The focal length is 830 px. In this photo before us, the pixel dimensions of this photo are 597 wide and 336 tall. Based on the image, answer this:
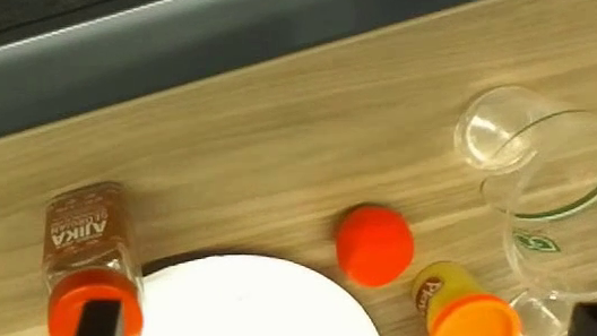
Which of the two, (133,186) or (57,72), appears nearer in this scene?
(133,186)

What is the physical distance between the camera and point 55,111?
1.316 m

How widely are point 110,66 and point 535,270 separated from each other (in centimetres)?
92.6

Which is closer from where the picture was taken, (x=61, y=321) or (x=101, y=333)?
(x=101, y=333)

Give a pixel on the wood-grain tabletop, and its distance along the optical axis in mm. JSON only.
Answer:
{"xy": [256, 143], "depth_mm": 465}

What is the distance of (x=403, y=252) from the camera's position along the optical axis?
1.538 feet

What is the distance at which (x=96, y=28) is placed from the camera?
1294mm

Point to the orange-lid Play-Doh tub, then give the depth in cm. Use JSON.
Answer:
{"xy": [468, 327], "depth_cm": 48.6}

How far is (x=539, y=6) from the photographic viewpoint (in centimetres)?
47.4

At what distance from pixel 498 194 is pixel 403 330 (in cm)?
10.6

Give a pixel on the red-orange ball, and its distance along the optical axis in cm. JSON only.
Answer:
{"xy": [373, 246], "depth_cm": 46.2}

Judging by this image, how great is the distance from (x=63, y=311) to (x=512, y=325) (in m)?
0.264

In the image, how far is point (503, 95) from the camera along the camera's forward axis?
1.607ft

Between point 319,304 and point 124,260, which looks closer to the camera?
point 124,260

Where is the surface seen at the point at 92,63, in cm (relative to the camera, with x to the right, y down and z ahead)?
(-33.2, -16.7, 131.1)

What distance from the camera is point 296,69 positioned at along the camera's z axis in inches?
17.88

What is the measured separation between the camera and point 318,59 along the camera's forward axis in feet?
1.492

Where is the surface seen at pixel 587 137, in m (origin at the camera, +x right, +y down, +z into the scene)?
(0.167, -0.017, 0.515)

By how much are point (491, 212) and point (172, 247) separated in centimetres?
19.5

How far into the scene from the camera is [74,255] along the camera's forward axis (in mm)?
381
